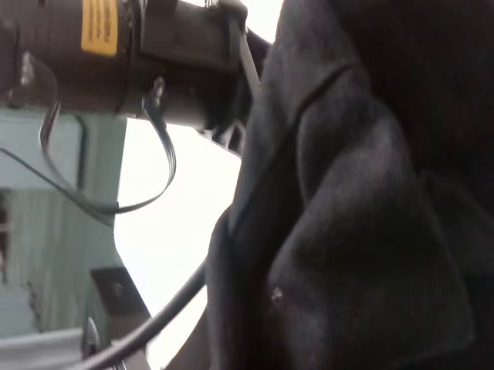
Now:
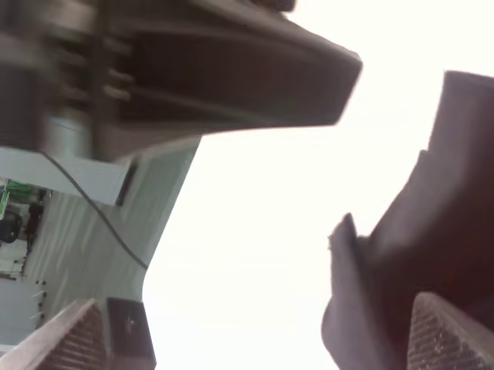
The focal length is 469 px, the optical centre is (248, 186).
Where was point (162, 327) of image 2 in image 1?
[139, 271]
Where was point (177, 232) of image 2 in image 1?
[130, 185]
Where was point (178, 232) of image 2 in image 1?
[131, 185]
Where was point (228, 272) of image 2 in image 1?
[178, 202]
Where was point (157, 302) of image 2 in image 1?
[130, 251]
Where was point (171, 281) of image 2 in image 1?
[137, 229]
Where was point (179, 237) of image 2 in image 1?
[133, 188]
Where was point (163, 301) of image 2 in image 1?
[134, 249]
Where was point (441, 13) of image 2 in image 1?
out of view
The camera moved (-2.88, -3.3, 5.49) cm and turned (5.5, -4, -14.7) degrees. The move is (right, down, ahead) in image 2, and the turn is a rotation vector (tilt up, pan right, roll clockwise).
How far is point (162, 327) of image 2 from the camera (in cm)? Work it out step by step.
Match in image 1: (139, 271)
Lens distortion: small
Without the rotation = (139, 271) rotated by (-5.5, 4, 14.7) degrees = (147, 290)
Disparity in y = 290 − 327 = -37 px
Pixels from centre = 290 − 186 = 104 px
Depth = (focal length × move down − pixels from centre × move ahead) / disparity = (469 × (-3.3) − 104 × 5.49) / (-37) = (-1547.7 − 570.96) / (-37) = -2118.66 / (-37) = 57.3 cm
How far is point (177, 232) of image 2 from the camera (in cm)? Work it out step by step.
Match in image 1: (130, 185)
Lens distortion: small
Without the rotation = (130, 185) rotated by (-5.5, 4, 14.7) degrees = (162, 204)
Disparity in y = 204 − 232 = -28 px
Pixels from centre = 204 − 186 = 18 px
Depth = (focal length × move down − pixels from centre × move ahead) / disparity = (469 × (-3.3) − 18 × 5.49) / (-28) = (-1547.7 − 98.82) / (-28) = -1646.52 / (-28) = 58.8 cm
